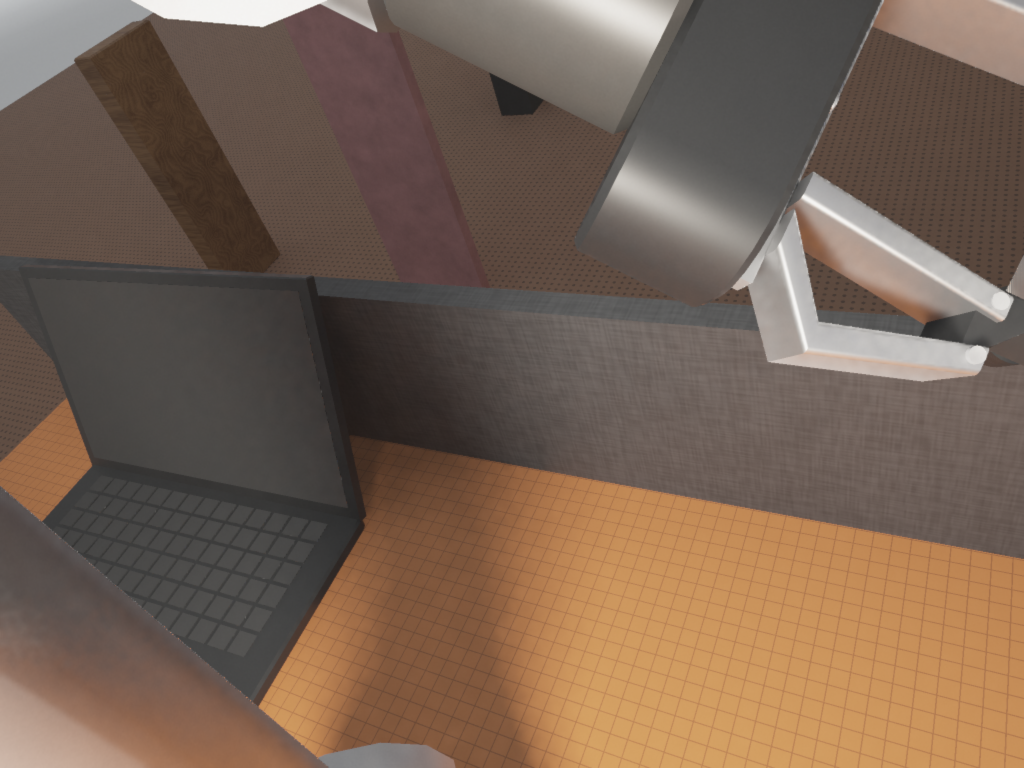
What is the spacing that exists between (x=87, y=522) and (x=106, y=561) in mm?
59

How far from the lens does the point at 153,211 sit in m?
3.06

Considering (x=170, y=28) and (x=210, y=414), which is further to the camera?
(x=170, y=28)

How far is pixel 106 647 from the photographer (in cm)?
16.3

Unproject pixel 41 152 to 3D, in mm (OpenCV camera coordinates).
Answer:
(-2355, -1159, 3967)

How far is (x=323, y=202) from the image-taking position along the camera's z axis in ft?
8.95

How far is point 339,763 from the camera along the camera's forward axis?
0.32 m

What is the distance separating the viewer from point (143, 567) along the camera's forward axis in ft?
2.05

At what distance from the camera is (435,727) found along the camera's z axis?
0.48 meters

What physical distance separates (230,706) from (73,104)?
5128mm

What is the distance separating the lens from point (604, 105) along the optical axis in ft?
0.67

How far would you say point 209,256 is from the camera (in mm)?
2323

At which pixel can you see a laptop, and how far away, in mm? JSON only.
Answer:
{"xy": [205, 451], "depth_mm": 652}

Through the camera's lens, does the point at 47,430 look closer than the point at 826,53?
No

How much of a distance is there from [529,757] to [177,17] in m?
0.41

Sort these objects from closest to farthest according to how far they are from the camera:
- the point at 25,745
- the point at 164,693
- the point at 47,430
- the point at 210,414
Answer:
the point at 25,745 → the point at 164,693 → the point at 210,414 → the point at 47,430

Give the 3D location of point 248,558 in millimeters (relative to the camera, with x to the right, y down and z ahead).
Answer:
(-200, 132, 602)

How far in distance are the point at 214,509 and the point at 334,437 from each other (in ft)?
0.50
